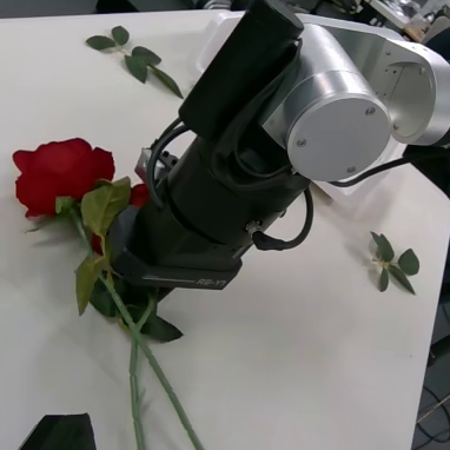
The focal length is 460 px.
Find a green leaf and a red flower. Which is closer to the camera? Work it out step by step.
Green leaf: pixel (409, 262), depth ≈ 75.6 cm
Red flower: pixel (75, 167), depth ≈ 41.2 cm
Depths: 41.2 < 75.6
Answer: red flower
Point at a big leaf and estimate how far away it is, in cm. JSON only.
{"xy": [99, 210], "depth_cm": 40.6}
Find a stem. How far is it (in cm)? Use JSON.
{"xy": [77, 219], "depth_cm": 43.2}
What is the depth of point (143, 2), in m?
2.190
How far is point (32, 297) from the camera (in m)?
0.380
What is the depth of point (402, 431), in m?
0.513
